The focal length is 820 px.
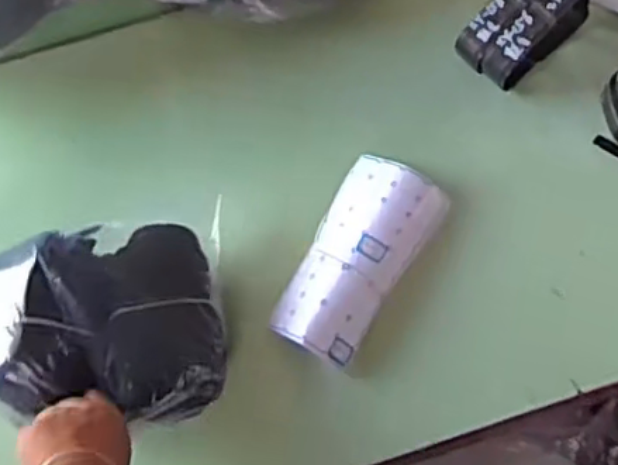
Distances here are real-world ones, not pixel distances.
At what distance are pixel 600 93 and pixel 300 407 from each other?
1.446 ft

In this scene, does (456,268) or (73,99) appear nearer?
(456,268)

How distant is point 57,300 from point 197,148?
0.265 meters

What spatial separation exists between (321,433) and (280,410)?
4.3 centimetres

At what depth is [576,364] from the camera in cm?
76.6

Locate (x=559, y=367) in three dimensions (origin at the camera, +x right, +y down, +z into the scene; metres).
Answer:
(0.235, 0.126, 0.762)

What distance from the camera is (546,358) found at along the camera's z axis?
29.97 inches

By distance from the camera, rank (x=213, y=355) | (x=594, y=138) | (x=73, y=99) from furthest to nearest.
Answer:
1. (x=73, y=99)
2. (x=594, y=138)
3. (x=213, y=355)

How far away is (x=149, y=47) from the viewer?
0.939 meters

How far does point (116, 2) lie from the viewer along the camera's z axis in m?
0.931

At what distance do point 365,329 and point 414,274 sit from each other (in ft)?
0.239

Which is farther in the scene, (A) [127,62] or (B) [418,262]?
(A) [127,62]

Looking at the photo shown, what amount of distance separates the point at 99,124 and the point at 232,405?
35.3 centimetres

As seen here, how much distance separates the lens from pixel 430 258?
801 mm

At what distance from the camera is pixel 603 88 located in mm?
832

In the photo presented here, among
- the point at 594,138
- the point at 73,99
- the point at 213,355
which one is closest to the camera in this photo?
the point at 213,355

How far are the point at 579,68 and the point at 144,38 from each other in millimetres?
486

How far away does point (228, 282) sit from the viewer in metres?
0.823

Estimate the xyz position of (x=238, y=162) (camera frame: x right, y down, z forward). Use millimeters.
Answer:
(-76, -76, 894)

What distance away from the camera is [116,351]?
705 millimetres

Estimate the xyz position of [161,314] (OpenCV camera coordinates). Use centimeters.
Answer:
(-12.6, 7.0, 72.3)

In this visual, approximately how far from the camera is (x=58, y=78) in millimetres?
926

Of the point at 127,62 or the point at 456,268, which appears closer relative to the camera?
the point at 456,268
